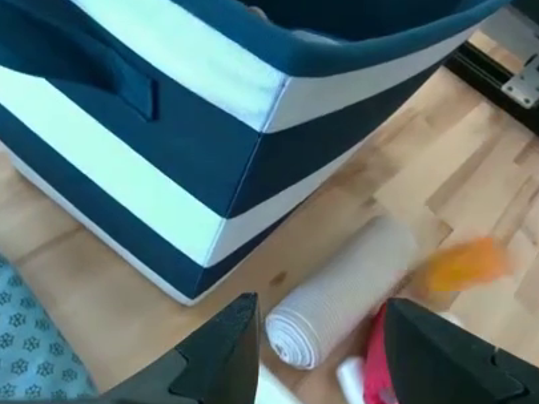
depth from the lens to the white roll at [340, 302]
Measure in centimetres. That's 34.0 centimetres.
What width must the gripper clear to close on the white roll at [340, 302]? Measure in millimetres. Just about 50 millimetres.
